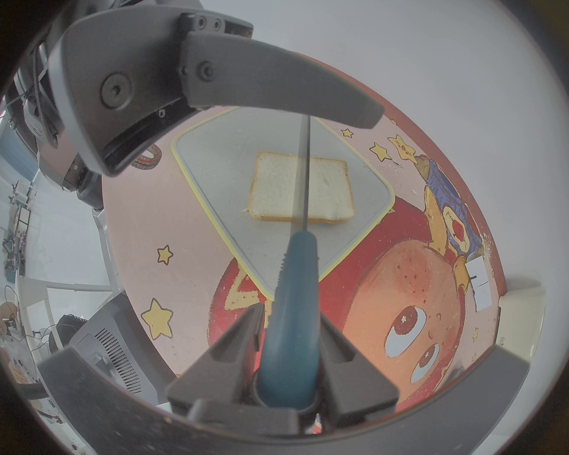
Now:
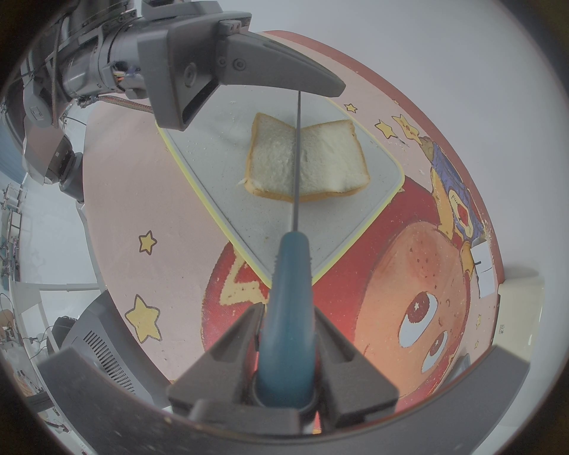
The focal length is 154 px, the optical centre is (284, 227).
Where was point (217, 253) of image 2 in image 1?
[224, 267]
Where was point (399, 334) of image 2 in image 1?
[385, 344]
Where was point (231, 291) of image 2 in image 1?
[234, 299]
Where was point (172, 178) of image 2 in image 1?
[187, 200]
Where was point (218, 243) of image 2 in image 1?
[225, 258]
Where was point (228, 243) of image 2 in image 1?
[233, 259]
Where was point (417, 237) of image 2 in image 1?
[406, 254]
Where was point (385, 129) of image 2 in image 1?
[379, 152]
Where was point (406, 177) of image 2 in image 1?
[397, 198]
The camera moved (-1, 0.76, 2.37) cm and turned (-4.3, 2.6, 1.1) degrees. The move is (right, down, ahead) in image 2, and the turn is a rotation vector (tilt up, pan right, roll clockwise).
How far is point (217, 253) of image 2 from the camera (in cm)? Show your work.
Same point in image 1: (224, 267)
Lens distortion: small
Corrected for the turn = (224, 267) rotated by (4.3, -2.6, -1.1) degrees = (218, 257)
Parallax in y = 257 - 253 = 4 px, too small to triangulate
Depth by eye ≈ 11.3 cm
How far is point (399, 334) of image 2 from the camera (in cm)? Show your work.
Same point in image 1: (385, 344)
Lens distortion: too large to triangulate
Depth by eye ≈ 11.4 cm
